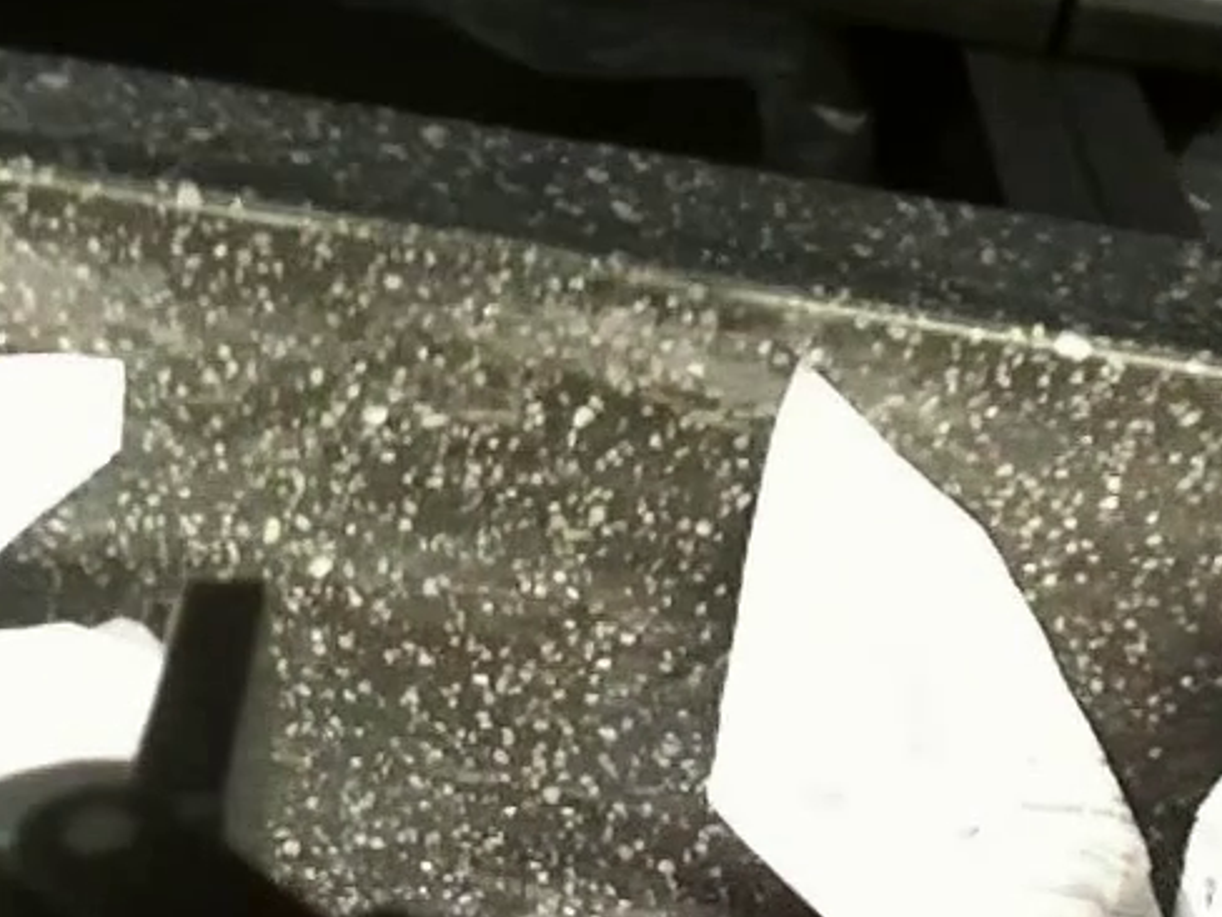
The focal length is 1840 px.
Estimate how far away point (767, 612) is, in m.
0.278
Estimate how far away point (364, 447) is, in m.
0.284
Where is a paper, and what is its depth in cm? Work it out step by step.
Location: (915, 787)
Edges: (743, 836), (1060, 674)
Apparent span = sqrt((1060 - 743)^2 + (836 - 674)^2) = 356 px
Real span ≈ 5.5 cm
Distance = focal length * real span / apparent span = 1840 * 5.5 / 356 = 28.4 cm
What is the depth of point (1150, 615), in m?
0.283
